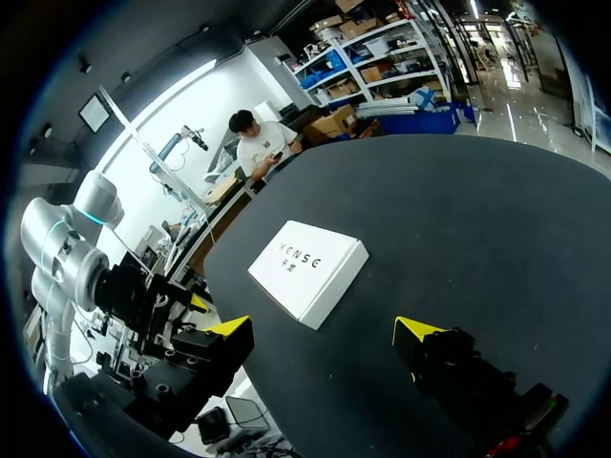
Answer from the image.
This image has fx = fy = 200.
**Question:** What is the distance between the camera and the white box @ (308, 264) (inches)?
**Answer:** I'd estimate 12.4 in.

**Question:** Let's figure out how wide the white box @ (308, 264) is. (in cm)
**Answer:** I'd say 14.2 cm.

